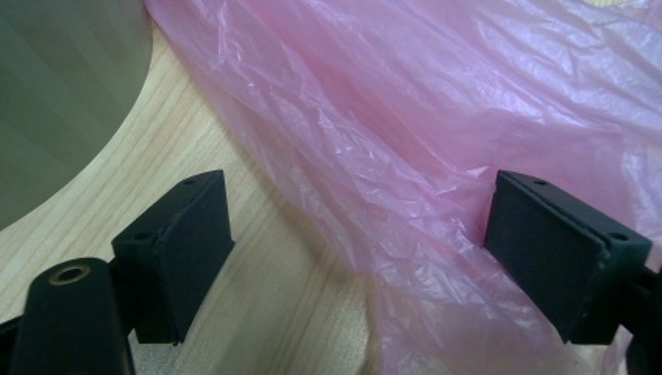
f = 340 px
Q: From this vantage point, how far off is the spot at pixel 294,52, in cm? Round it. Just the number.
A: 13
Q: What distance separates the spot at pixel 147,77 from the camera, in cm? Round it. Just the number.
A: 13
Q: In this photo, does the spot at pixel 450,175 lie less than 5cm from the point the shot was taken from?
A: no
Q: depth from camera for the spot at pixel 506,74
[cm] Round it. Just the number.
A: 13
